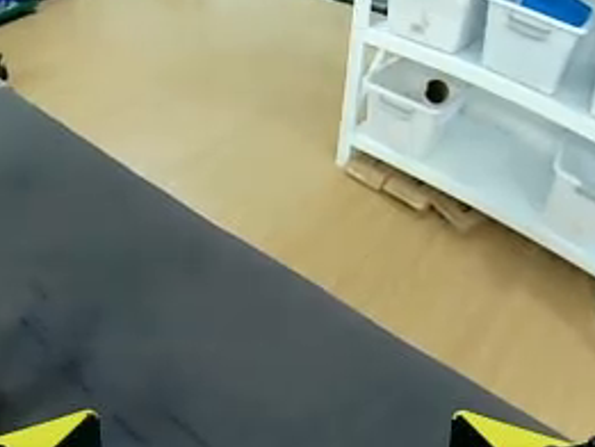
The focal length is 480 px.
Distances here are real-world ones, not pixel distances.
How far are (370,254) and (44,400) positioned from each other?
1.211m

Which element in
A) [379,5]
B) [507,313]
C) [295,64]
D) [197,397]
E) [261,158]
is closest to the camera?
[197,397]

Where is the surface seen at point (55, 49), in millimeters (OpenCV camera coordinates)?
(-1453, -1077, 2531)

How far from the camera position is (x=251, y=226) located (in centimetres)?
154.2

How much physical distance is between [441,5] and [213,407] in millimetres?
1244

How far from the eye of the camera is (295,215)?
158.5 cm

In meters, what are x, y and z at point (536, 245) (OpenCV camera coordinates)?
(0.833, 0.067, 1.536)

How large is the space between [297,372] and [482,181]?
1309mm

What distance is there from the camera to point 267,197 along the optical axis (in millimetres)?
1644

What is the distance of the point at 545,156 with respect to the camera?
5.422 feet

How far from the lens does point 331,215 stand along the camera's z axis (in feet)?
5.245

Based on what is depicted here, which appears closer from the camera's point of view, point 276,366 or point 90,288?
point 276,366

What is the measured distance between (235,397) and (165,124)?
1752 mm

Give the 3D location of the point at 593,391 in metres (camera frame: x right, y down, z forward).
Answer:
(0.845, 0.464, 1.123)

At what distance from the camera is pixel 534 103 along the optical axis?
1.184 m

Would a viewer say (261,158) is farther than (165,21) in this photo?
No

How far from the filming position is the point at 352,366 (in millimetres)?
400

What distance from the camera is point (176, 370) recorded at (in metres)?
0.387

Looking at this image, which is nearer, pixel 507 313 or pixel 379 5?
pixel 507 313

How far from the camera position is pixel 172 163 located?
1762 mm

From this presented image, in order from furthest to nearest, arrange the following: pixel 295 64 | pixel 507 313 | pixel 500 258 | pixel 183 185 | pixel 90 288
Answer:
1. pixel 295 64
2. pixel 183 185
3. pixel 500 258
4. pixel 507 313
5. pixel 90 288

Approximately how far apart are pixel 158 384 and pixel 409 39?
1.280 meters

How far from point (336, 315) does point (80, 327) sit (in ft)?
0.784
